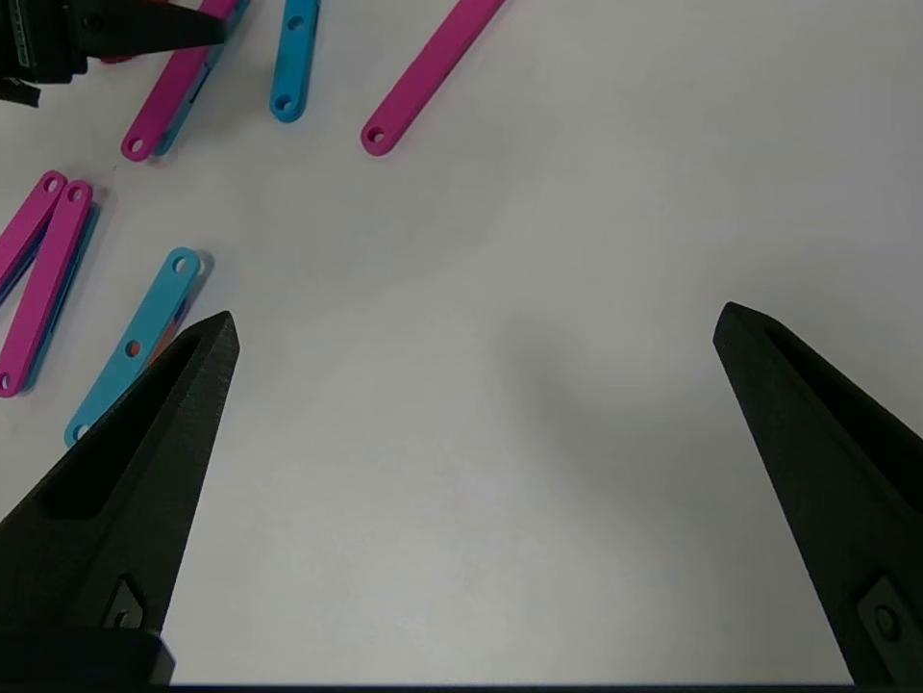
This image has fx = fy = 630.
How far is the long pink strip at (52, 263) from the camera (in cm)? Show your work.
Actual size ~ 12.9 cm
Opposite edges: (1, 396), (84, 181)
Apparent size = sqrt((84 - 1)**2 + (396 - 181)**2) = 230 px
Distance = focal length * actual size / apparent size = 630 * 12.9 / 230 = 35.3 cm
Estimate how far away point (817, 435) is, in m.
0.090
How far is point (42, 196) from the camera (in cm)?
36.2
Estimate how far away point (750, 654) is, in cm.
23.5
